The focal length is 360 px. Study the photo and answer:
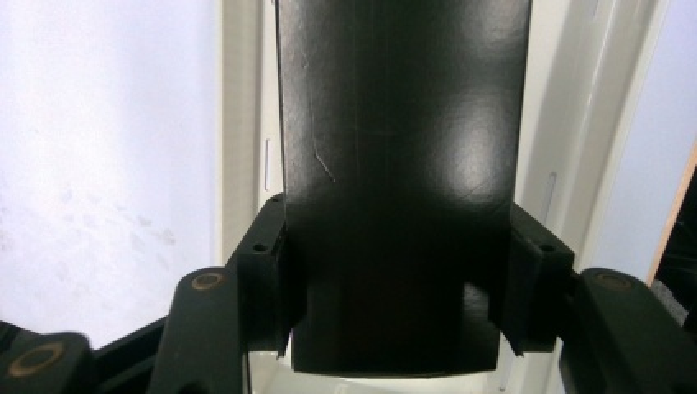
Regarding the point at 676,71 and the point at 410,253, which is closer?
the point at 410,253

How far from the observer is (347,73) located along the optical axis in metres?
0.073

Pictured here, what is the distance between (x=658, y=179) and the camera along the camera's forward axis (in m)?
0.195

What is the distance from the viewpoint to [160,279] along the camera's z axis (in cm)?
28.2

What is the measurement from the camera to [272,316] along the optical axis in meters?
0.076

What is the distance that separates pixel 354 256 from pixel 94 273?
306 millimetres

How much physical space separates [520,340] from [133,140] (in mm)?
272

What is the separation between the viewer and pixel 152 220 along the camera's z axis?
0.886 ft

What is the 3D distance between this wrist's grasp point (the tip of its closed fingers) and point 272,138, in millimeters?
141

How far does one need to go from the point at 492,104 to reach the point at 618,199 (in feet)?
0.588

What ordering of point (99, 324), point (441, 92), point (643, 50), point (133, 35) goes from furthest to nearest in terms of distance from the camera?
1. point (99, 324)
2. point (133, 35)
3. point (643, 50)
4. point (441, 92)

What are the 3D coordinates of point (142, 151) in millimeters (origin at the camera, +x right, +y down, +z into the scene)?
(-150, -33, 257)

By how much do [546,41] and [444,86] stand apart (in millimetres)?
157

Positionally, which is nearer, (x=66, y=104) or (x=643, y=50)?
(x=643, y=50)

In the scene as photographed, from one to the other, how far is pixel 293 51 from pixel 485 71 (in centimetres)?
3.9

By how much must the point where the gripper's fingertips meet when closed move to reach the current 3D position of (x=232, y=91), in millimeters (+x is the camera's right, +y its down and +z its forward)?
(-76, -68, 91)

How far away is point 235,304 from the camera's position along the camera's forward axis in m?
0.063

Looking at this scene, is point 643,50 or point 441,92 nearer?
point 441,92

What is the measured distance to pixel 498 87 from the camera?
0.073 meters

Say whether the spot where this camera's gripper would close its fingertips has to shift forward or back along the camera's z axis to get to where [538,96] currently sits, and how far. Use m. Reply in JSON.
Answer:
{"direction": "forward", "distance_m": 0.083}

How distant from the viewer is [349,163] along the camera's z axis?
7.7 centimetres

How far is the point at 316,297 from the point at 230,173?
15.3 centimetres

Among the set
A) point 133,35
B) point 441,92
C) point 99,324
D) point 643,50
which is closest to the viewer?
point 441,92

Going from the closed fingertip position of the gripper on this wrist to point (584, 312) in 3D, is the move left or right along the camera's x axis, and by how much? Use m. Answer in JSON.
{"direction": "right", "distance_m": 0.034}

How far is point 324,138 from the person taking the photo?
76mm

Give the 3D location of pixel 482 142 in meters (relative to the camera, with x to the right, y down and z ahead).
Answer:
(0.028, -0.012, 0.076)

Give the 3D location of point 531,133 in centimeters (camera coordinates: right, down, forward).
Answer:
(10.4, -3.6, 20.2)
